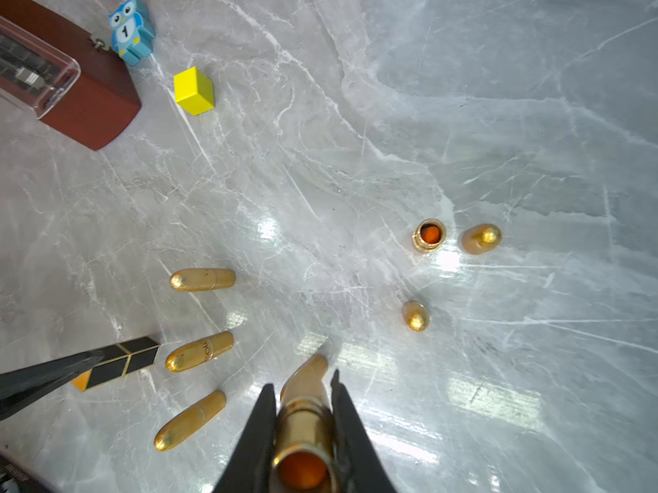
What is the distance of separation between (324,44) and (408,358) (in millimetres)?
283

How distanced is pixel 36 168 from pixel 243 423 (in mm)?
454

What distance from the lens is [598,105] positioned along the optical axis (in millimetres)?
215

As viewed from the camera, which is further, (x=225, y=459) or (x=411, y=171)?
(x=225, y=459)

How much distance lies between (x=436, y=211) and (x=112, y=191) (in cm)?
37.8

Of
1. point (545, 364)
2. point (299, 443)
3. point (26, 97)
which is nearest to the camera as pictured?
point (299, 443)

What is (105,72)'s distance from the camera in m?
0.299

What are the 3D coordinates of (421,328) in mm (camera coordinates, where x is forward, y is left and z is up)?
(196, -62, -52)

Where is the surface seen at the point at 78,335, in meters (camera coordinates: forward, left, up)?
(0.324, 0.318, -0.105)

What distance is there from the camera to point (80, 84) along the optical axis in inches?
10.72

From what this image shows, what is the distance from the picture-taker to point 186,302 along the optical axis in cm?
28.8

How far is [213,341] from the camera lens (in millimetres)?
244

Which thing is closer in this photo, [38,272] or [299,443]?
[299,443]

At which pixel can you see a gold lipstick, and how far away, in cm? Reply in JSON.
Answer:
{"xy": [305, 422], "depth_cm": 8.0}

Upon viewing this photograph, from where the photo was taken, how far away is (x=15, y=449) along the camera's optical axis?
33.7 cm

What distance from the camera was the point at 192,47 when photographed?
0.314m

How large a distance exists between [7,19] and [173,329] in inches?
12.58

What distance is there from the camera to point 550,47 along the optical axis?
0.738 ft
